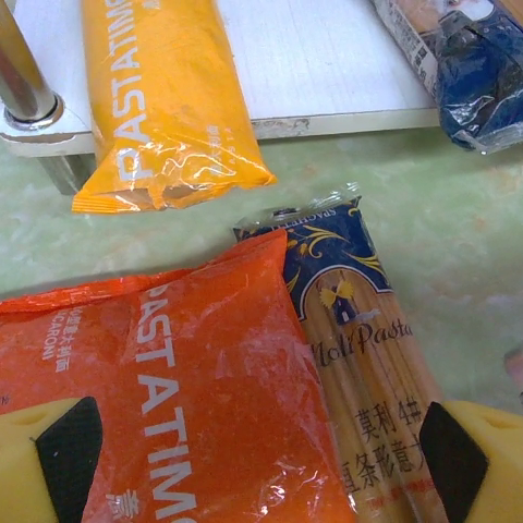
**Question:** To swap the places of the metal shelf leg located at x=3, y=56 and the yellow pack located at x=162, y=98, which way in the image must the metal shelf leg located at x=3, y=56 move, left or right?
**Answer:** Right

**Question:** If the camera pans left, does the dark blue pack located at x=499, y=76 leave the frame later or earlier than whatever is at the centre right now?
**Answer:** Earlier

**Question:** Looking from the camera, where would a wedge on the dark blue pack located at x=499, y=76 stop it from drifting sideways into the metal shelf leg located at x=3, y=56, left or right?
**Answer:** Left

